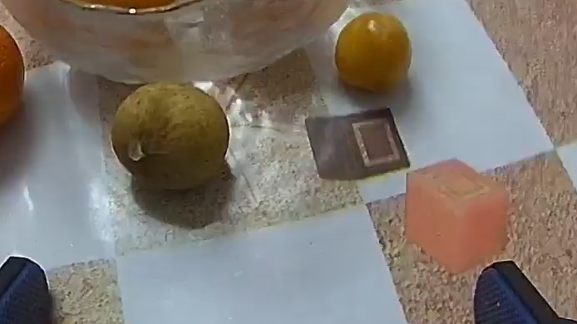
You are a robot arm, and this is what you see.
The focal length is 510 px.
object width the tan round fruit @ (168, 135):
1.1in.
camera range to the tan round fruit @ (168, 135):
4.3in.
